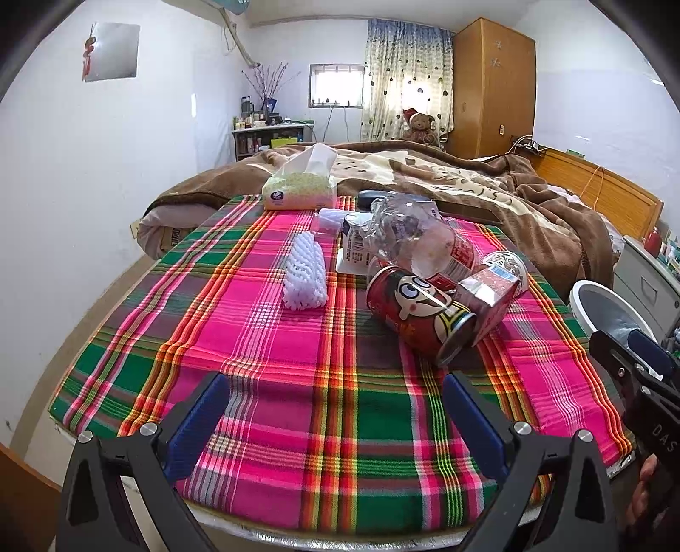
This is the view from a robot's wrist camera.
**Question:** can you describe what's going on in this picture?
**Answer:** it's a bedroom with a table in front covered in a bright plaid cloth, and a pile of packaging and a can sitting on it. behind the table there's a bed with a brown blanket, plus a wooden wardrobe and a curtained window at the back. dark gripper arms show along the bottom and right edges.

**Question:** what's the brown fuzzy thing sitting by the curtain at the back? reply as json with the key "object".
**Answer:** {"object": "teddy bear"}

**Question:** the pink drink carton at <488, 299> or the tissue pack at <299, 188> nearer to camera
Reply in plain English.
**Answer:** In this photo, of the pink drink carton at <488, 299> and the tissue pack at <299, 188>, the one closer to the camera is the pink drink carton.

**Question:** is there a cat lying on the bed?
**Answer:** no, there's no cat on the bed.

